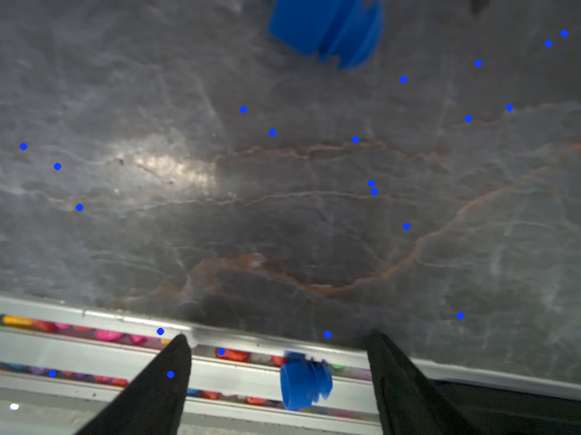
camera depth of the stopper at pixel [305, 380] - 99mm
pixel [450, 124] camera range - 66mm
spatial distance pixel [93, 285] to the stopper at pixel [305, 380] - 87mm
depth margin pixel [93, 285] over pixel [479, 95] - 22mm
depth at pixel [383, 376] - 84mm
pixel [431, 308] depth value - 94mm
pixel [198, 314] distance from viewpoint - 92mm
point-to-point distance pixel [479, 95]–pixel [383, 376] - 82mm
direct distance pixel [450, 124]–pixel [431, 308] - 62mm
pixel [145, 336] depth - 102mm
